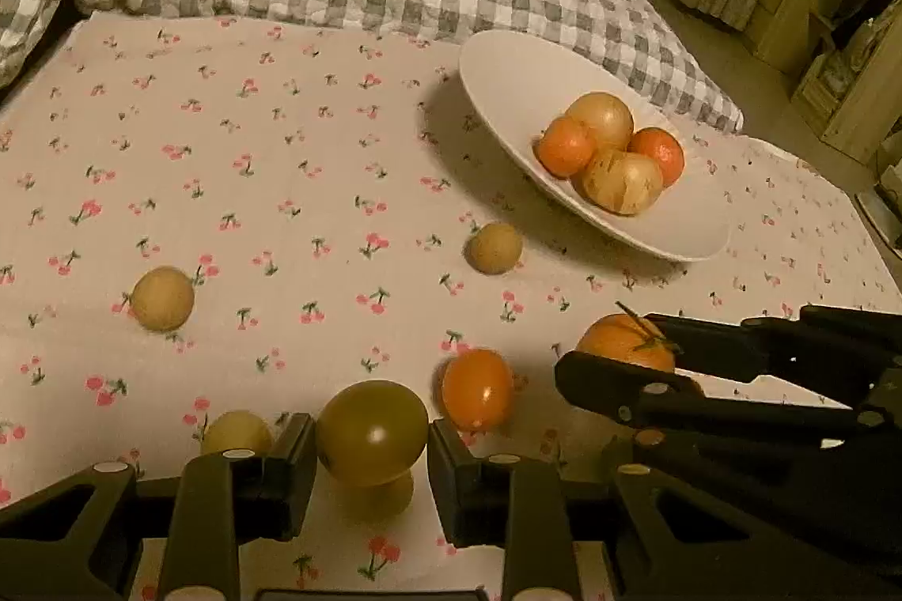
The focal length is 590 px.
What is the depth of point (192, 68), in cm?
37.2
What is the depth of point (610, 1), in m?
0.473
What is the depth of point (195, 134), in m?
0.337
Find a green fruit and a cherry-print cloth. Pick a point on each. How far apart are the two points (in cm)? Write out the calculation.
Green fruit: at (372, 430), depth ≈ 14.6 cm
Cherry-print cloth: at (319, 176), depth ≈ 33.0 cm
Gap in the image plane ≈ 10.5 cm
Depth gap = 33.0 - 14.6 = 18.4 cm
Straight-line distance = √(gap in the image plane² + depth gap²) = √(10.5² + 18.4²) = 21.2 cm
